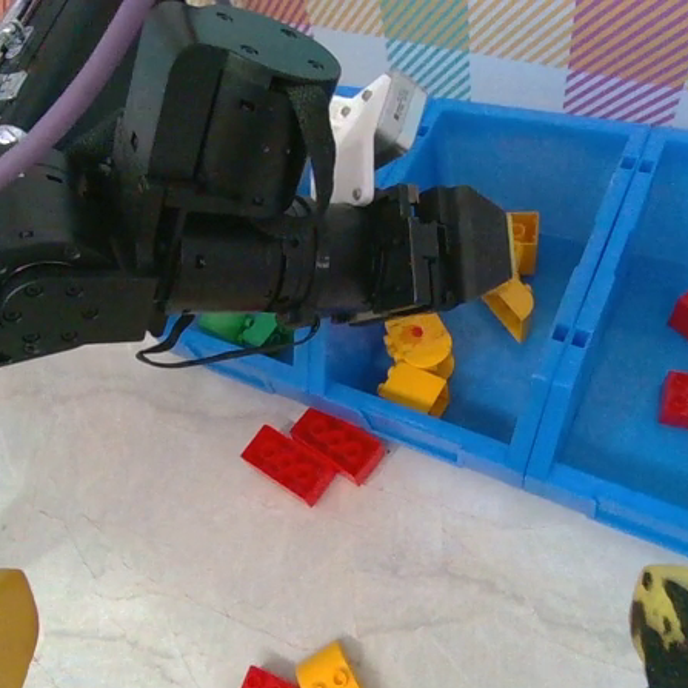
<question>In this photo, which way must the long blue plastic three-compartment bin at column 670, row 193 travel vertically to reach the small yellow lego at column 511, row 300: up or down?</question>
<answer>down</answer>
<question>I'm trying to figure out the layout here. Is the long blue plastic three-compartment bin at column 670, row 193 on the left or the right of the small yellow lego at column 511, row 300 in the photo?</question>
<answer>right</answer>
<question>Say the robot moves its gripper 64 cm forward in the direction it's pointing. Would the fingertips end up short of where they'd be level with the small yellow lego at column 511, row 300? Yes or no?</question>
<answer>no</answer>
